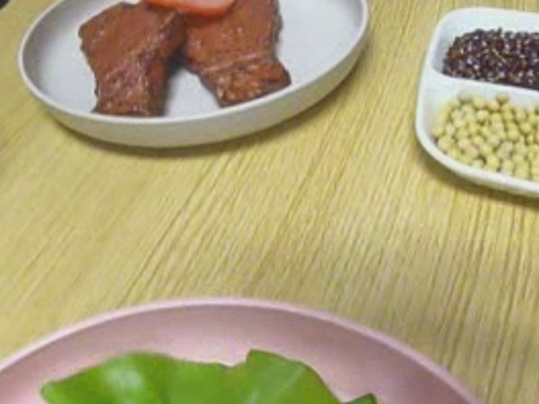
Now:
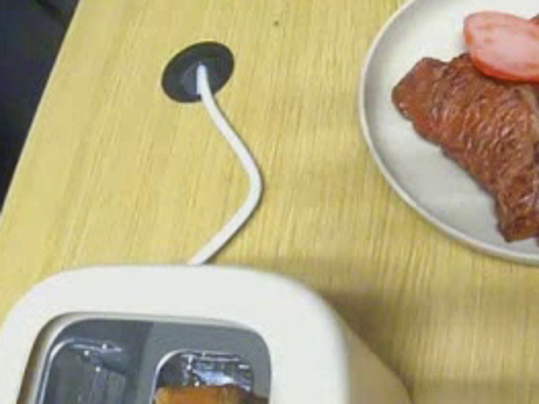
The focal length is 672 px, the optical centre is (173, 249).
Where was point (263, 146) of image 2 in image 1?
out of view
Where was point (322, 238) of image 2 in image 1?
out of view
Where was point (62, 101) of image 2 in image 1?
out of view
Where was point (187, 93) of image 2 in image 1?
out of view
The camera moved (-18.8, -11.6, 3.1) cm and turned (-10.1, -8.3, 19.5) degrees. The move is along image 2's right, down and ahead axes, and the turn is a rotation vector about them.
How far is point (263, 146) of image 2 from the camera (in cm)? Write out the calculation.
Match in image 1: out of view, so can't triangulate
Estimated depth: about 40.0 cm
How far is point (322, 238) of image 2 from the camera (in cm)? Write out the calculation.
Match in image 1: out of view, so can't triangulate
Estimated depth: about 35.6 cm
